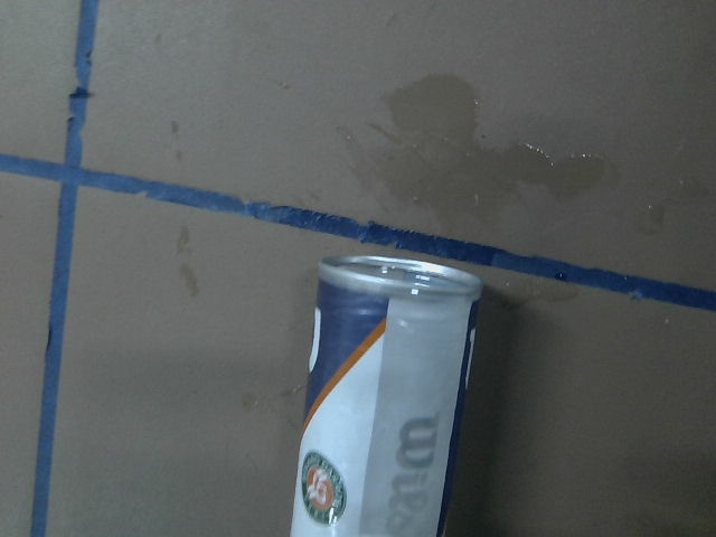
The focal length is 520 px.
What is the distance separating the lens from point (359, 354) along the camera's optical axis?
0.210m

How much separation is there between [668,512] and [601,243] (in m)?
0.148

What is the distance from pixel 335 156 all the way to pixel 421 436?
14.6cm

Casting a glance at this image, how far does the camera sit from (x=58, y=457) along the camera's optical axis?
0.316 meters

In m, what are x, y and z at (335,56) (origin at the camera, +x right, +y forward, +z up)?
(-0.012, 0.266, 0.110)

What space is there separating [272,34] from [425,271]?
145mm

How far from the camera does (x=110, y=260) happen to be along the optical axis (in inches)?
11.62

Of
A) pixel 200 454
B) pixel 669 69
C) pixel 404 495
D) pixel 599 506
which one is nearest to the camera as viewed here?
pixel 404 495

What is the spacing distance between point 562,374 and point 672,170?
11.4 centimetres

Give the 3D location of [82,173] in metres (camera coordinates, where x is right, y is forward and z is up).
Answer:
(-0.155, 0.291, 0.055)

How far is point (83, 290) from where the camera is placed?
30.0cm

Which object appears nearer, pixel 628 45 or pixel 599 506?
pixel 628 45

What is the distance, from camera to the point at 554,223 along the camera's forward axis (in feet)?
0.860

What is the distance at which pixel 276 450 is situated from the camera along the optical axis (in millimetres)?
297

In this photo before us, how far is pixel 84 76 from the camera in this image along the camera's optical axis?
28.4cm

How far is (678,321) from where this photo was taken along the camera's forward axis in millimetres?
260

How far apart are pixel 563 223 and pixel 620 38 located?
0.299 feet

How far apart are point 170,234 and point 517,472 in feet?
0.753

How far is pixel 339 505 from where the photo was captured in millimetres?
220

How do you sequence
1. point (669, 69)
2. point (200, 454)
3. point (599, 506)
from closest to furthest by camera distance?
point (669, 69) → point (599, 506) → point (200, 454)

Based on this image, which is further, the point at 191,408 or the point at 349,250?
the point at 191,408

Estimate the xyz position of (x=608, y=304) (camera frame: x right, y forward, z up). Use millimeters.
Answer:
(126, 263, -17)

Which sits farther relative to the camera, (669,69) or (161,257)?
(161,257)
